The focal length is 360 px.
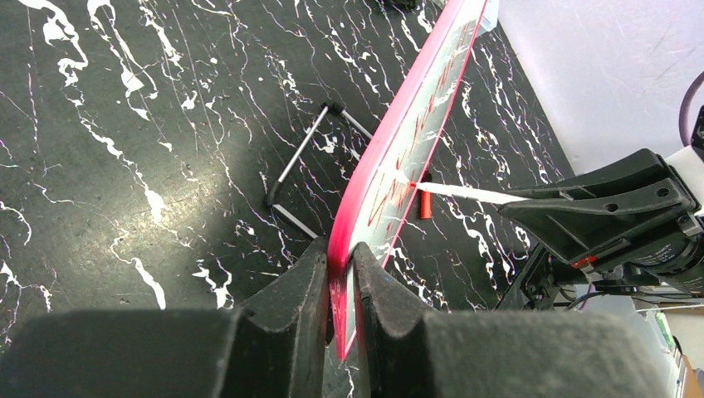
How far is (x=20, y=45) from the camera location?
26.5 centimetres

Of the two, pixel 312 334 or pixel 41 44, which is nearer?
pixel 312 334

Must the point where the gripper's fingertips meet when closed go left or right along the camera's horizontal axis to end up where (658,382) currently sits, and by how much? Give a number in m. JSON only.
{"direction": "right", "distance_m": 0.029}

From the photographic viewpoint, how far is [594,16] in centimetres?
63.3

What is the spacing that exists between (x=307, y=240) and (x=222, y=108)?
154 mm

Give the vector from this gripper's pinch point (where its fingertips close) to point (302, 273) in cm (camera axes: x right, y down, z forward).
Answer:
(-1.0, 0.2, -4.7)

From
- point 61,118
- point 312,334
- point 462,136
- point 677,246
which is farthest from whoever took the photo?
point 462,136

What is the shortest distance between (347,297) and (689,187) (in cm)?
30.1

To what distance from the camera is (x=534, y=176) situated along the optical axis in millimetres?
655

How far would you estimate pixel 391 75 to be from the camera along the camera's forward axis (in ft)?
1.616

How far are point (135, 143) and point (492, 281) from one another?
18.93 inches

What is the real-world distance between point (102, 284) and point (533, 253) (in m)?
0.592

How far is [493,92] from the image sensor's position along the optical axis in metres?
0.634

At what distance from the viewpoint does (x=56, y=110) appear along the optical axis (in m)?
0.269

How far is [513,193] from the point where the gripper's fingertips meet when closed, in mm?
227

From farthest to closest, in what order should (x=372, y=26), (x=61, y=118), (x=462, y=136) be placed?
(x=462, y=136) → (x=372, y=26) → (x=61, y=118)

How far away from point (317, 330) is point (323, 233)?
11.28 inches

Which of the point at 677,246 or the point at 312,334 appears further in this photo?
the point at 677,246

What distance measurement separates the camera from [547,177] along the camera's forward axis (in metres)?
0.685

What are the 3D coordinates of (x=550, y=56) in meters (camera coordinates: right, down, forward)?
(0.407, -0.291, 0.706)

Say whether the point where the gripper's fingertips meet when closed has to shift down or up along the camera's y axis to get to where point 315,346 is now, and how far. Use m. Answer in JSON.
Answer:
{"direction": "down", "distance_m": 0.018}

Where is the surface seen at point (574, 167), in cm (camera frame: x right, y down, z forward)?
(49.4, -7.5, 76.9)

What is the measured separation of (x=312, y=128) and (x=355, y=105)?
0.076m

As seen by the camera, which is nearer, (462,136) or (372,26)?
(372,26)

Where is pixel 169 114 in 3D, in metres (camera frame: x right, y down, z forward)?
(-0.156, -0.078, 0.316)

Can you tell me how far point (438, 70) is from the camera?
0.538ft

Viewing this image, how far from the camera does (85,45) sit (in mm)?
290
